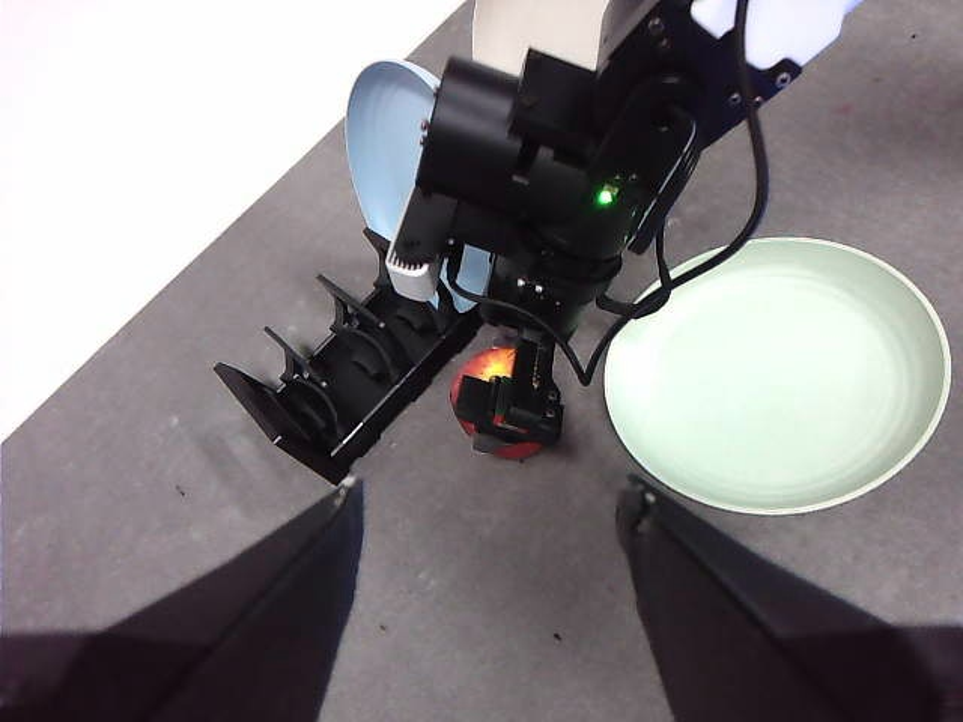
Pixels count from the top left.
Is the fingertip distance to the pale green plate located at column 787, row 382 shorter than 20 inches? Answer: Yes
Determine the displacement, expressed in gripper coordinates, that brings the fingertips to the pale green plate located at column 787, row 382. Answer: Right by 7.5 inches, down by 3.7 inches and forward by 11.5 inches
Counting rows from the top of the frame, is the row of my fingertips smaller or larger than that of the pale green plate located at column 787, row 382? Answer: Larger
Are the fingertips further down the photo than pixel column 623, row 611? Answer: No
